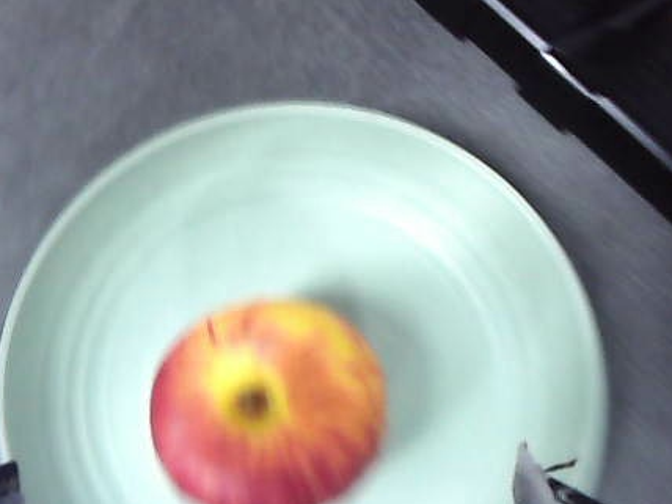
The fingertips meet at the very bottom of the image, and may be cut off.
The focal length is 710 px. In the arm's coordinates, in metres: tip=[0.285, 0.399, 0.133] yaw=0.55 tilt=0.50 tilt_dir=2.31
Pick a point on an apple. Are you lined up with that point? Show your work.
Apple: pixel (269, 396)
Spot straight below the gripper: (294, 467)
Gap right in the picture ≈ -0.007 m
Gap up in the picture ≈ 0.019 m
Picture right, in the arm's axes = (cos(yaw), sin(yaw)) = (cos(0.55), sin(0.55)) = (0.853, 0.523)
Picture up, in the arm's axes = (-sin(yaw), cos(yaw)) = (-0.523, 0.853)
Move = gap right × picture right + gap up × picture up = -0.007 × (0.853, 0.523) + 0.019 × (-0.523, 0.853) = (-0.016, 0.013) m
Goal = tip + move = (0.285, 0.399) + (-0.016, 0.013) = (0.269, 0.412) m
Length of the move = √((-0.016)² + 0.013²) = 0.021 m
Lined up (within 0.02 m)? 0.021 ≥ 0.02, so no
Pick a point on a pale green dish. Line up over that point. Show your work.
Pale green dish: pixel (343, 206)
Spot straight below the gripper: (294, 467)
Gap right in the picture ≈ 0.012 m
Gap up in the picture ≈ 0.087 m
Picture right, in the arm's axes = (cos(yaw), sin(yaw)) = (cos(0.55), sin(0.55)) = (0.853, 0.523)
Picture up, in the arm's axes = (-sin(yaw), cos(yaw)) = (-0.523, 0.853)
Move = gap right × picture right + gap up × picture up = 0.012 × (0.853, 0.523) + 0.087 × (-0.523, 0.853) = (-0.035, 0.080) m
Goal = tip + move = (0.285, 0.399) + (-0.035, 0.080) = (0.250, 0.479) m
Length of the move = √((-0.035)² + 0.080²) = 0.087 m
Lined up already (within 0.02 m)? 0.087 ≥ 0.02, so no
